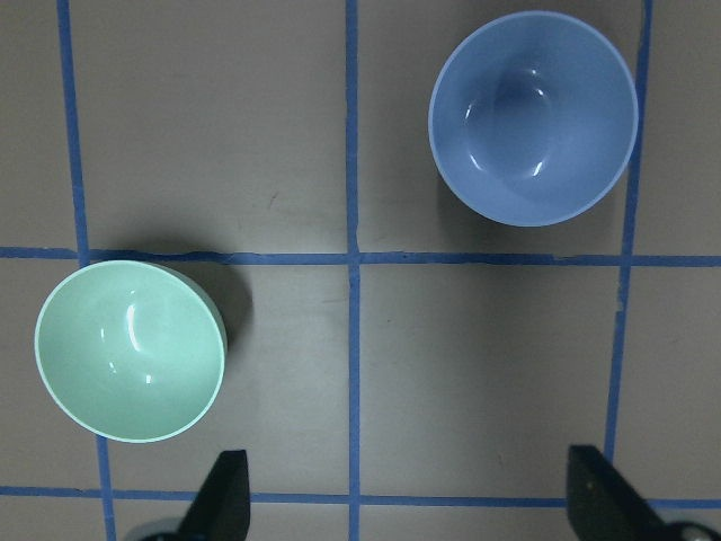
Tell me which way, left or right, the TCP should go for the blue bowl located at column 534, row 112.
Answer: Right.
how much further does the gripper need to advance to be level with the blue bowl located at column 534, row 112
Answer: 0.289 metres.
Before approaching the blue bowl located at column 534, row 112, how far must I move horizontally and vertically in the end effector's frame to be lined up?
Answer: Right: 0.125 metres; up: 0.158 metres.
